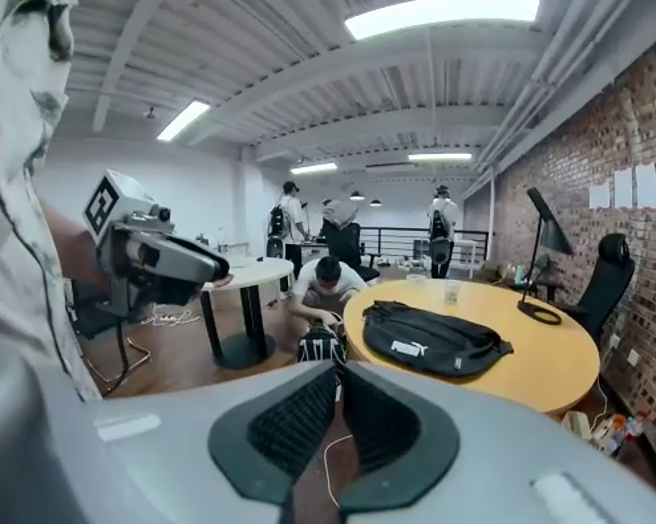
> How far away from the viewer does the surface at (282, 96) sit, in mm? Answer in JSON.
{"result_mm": 2086}
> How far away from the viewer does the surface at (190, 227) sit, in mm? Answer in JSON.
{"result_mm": 3554}
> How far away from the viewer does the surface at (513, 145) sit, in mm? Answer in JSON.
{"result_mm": 2528}
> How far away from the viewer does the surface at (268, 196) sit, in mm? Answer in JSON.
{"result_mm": 5112}
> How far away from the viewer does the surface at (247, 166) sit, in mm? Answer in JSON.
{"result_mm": 4358}
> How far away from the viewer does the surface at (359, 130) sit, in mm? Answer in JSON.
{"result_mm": 3156}
